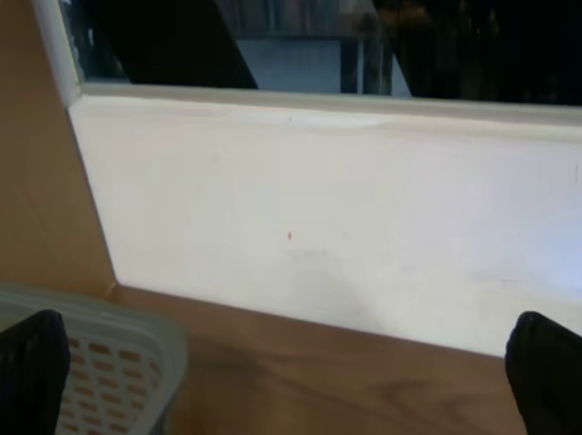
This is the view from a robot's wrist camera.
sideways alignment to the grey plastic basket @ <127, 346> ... left 15cm
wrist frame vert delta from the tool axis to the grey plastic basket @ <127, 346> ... down 28cm
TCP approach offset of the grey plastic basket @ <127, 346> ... 26cm
